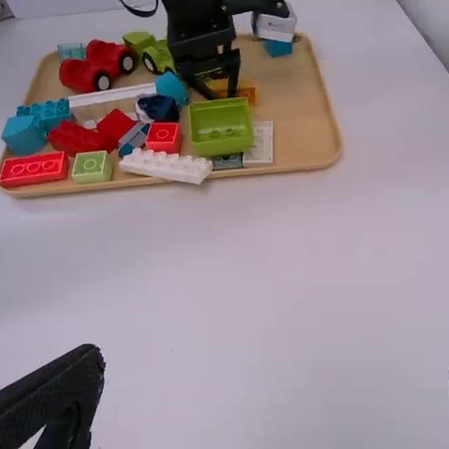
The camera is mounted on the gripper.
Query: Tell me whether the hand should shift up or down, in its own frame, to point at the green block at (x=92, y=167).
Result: down
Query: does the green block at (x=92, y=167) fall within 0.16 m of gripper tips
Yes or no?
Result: no
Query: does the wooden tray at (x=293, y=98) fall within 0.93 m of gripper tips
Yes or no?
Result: yes
